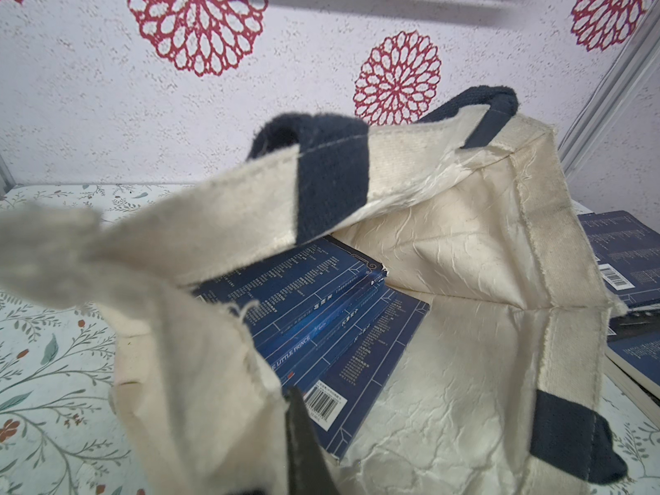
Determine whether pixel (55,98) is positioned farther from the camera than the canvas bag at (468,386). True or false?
true
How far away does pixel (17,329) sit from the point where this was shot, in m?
Its depth is about 0.238 meters.
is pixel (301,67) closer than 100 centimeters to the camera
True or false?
true
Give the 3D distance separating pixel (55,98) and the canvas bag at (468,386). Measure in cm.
67.3 centimeters
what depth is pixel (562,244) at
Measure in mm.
It's 237 millimeters away.
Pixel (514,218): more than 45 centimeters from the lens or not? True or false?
false
